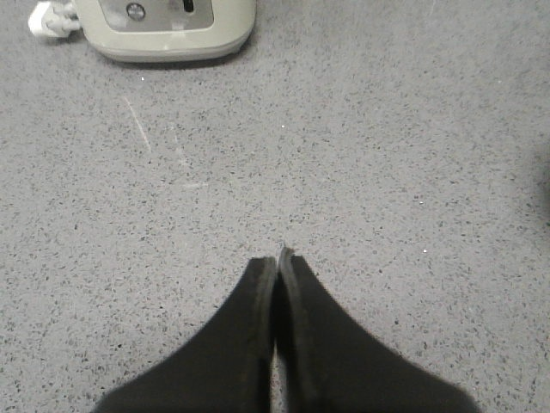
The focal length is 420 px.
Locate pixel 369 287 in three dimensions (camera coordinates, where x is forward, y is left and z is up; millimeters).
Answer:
(270, -60, -64)

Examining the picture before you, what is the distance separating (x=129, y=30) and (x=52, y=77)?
94 millimetres

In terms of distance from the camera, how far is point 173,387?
61mm

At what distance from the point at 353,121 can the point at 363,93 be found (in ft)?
0.11

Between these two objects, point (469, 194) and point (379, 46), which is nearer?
point (469, 194)

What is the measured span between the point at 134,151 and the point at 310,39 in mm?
199

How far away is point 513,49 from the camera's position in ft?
1.30

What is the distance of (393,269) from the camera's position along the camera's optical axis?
277 mm

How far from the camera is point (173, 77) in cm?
37.8

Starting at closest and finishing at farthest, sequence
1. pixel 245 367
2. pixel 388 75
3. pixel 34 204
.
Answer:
pixel 245 367, pixel 34 204, pixel 388 75

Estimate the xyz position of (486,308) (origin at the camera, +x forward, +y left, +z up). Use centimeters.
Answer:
(26.3, -13.1, -7.5)

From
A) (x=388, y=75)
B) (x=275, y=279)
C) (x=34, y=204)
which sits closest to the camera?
(x=275, y=279)

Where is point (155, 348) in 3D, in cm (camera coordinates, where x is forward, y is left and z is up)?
(25.0, 7.1, -9.5)

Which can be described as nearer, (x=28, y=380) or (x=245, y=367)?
(x=245, y=367)

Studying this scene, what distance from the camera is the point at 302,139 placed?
0.34 metres

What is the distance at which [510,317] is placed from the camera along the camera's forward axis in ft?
0.85

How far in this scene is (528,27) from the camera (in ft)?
1.36

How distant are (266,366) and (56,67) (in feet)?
1.29

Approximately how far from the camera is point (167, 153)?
0.33 m

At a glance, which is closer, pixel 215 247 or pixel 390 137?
pixel 215 247

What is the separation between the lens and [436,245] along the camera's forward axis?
286mm

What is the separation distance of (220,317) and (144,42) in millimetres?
315

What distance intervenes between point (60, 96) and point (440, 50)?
1.130ft
